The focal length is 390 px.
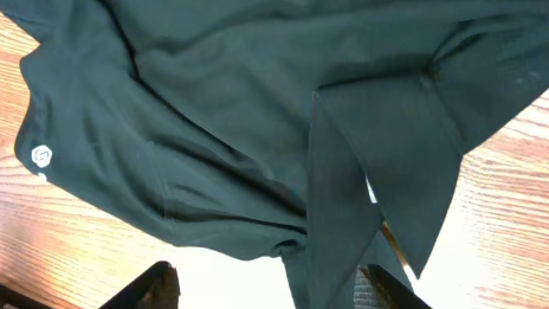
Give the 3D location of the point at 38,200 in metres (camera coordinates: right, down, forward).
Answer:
(-0.247, 0.048, 0.395)

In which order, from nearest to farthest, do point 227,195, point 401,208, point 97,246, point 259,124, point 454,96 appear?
point 454,96 → point 401,208 → point 259,124 → point 227,195 → point 97,246

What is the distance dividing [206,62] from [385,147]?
0.461ft

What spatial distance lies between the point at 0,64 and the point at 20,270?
0.810 feet

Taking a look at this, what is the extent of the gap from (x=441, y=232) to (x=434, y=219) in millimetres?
18

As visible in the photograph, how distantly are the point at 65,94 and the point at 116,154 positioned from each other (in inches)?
2.75

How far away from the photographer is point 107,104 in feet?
1.06

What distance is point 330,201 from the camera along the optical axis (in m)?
0.27

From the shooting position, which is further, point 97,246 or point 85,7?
point 97,246

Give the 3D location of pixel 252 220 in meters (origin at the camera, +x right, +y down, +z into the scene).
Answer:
(-0.018, 0.053, 0.312)

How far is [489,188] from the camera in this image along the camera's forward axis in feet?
0.81

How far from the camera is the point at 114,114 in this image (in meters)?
0.33

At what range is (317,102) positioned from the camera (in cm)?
25.3

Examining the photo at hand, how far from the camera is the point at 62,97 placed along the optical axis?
0.34 metres

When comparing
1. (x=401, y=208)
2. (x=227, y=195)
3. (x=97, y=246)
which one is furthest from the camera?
(x=97, y=246)

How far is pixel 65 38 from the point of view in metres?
0.31

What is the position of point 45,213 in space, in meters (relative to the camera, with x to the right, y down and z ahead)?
(-0.241, 0.062, 0.398)

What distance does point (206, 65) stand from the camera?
11.08 inches

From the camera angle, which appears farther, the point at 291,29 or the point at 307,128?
the point at 307,128

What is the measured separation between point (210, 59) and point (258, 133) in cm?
6.5

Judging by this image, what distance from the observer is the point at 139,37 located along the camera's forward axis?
29.2 centimetres

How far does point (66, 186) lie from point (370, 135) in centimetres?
28.9

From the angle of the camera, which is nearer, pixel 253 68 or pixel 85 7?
pixel 253 68
